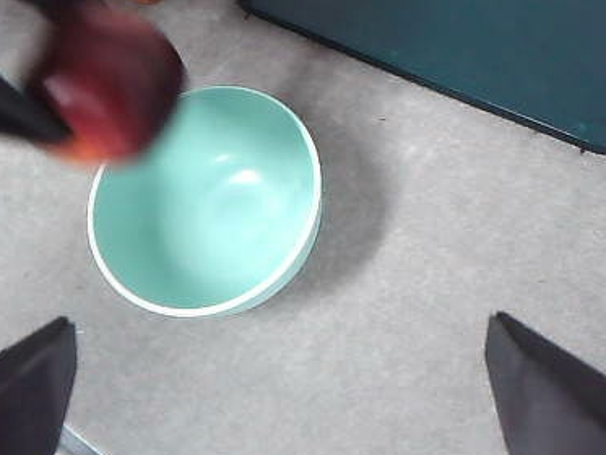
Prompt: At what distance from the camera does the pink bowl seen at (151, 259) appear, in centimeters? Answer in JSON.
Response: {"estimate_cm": null}

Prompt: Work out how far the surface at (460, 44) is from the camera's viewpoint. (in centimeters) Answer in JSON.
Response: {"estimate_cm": 40.2}

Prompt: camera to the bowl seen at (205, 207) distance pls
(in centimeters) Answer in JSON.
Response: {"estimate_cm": 39.5}

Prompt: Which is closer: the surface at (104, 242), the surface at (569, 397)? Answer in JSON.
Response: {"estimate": "surface at (569, 397)"}

